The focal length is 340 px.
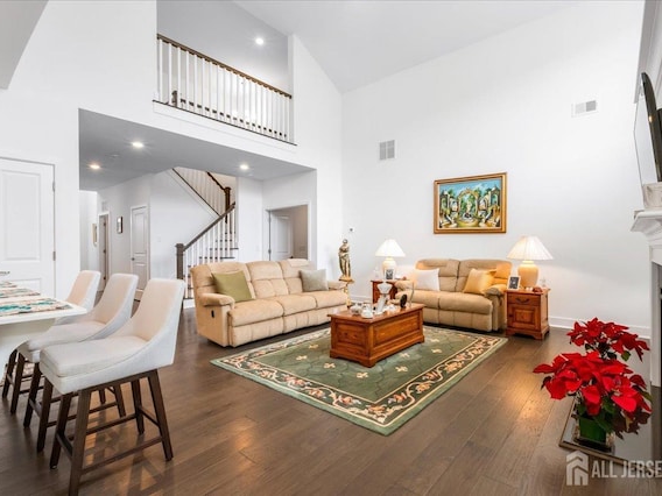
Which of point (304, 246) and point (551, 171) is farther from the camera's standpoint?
point (304, 246)

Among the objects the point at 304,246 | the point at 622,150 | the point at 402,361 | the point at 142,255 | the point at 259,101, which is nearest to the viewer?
the point at 402,361

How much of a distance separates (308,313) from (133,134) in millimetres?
3358

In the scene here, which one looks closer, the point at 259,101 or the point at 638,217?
the point at 638,217

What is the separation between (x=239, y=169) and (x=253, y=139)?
129 cm

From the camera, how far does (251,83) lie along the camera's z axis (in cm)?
574

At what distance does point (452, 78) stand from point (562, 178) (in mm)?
2456

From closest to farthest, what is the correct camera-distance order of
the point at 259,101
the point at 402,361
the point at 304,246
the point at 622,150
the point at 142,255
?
the point at 402,361
the point at 622,150
the point at 259,101
the point at 142,255
the point at 304,246

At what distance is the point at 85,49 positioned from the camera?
12.8ft

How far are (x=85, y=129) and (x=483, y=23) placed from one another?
5.80m

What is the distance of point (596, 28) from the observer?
430cm

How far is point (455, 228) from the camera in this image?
550 cm

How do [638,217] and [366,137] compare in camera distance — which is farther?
[366,137]

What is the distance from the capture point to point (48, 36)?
370 cm

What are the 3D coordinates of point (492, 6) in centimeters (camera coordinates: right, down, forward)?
(233, -348, 479)

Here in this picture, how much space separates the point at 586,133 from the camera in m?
4.36

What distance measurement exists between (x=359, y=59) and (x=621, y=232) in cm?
511

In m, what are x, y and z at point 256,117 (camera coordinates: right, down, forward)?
(-1.24, -2.23, 5.85)

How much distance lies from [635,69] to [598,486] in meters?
4.86

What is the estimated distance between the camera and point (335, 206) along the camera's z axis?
7.04 m

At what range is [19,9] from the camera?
2135 mm

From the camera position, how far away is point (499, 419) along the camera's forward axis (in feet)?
7.13

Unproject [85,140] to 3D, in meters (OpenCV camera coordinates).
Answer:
(-3.45, -1.52, 4.98)
